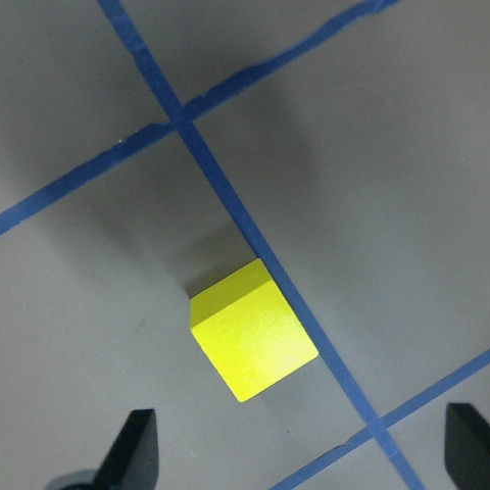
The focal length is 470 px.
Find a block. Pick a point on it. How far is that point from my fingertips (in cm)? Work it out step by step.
Where the fingertips would meet: pixel (297, 416), depth: about 16.0 cm
Block: pixel (245, 327), depth: about 23.9 cm
Forward = object depth - fingertip depth = 23.9 - 16.0 = 7.9 cm
Right of the fingertips: about -2.0 cm
Down from the fingertips: about -1.7 cm
Distance = sqrt(forward^2 + right^2 + down^2) = sqrt(7.9^2 + (-2.0)^2 + (-1.7)^2) = 8.3 cm
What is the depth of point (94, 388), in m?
0.285
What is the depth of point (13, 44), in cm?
24.2
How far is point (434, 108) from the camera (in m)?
0.284
